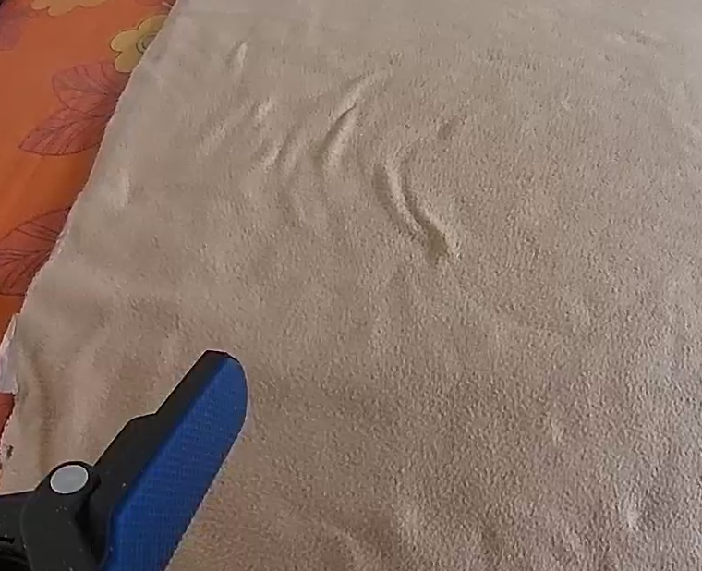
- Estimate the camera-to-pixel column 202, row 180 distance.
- 28.3 cm
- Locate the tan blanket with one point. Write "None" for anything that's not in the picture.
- column 471, row 218
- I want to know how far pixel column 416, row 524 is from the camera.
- 20.3 cm
